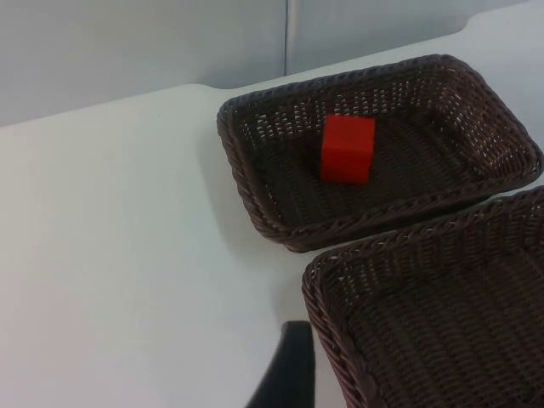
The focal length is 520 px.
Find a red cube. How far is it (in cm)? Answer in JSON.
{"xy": [347, 149], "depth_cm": 50.8}
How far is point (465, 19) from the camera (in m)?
0.769
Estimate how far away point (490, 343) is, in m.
0.455
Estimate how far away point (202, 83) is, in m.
0.677
